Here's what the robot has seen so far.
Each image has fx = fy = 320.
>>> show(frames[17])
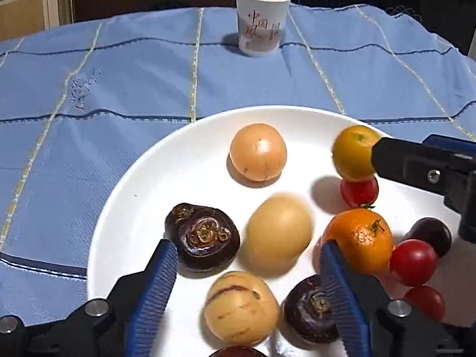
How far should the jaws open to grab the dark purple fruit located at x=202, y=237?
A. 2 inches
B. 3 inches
A
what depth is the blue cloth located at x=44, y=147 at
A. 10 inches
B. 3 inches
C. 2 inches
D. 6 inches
A
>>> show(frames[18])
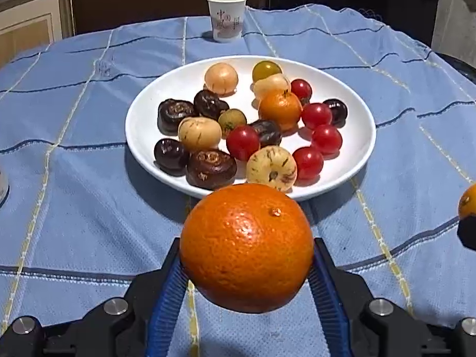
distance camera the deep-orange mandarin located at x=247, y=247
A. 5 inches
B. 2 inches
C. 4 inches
C
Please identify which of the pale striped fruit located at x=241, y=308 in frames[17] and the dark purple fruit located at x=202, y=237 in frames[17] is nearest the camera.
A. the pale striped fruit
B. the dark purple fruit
A
